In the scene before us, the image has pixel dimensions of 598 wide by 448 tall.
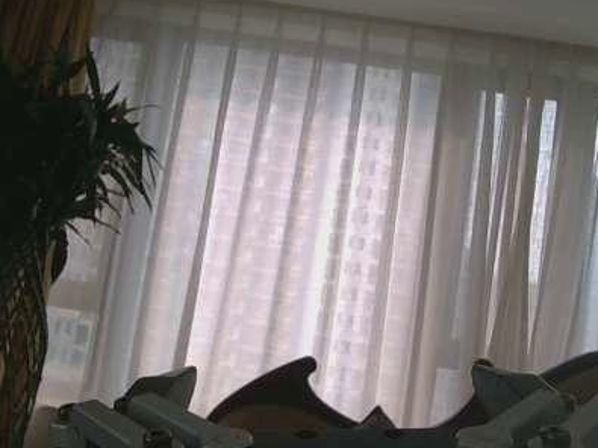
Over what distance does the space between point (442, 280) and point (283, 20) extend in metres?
1.33

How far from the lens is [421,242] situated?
8.192 ft

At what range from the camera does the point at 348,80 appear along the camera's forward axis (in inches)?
102.76

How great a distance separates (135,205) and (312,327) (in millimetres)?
916

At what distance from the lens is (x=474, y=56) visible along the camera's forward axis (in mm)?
2610

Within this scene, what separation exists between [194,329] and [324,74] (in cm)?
122.4

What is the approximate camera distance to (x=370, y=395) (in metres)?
2.40

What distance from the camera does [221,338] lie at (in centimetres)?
246.4

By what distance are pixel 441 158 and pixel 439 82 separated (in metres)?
0.34

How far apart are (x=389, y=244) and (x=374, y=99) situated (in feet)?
2.08

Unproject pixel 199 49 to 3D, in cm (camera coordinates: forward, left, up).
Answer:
(265.5, 44.0, 77.0)

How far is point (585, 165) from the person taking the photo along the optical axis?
2.55m

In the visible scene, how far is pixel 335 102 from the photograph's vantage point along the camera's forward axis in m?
2.60

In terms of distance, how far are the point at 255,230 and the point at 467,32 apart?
4.154 feet

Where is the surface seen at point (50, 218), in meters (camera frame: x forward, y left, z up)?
(1.828, 0.758, 0.016)

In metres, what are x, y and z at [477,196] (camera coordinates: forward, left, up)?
(2.521, -0.756, 0.118)

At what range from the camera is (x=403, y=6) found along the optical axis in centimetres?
235.7

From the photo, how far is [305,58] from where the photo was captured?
263.0 cm
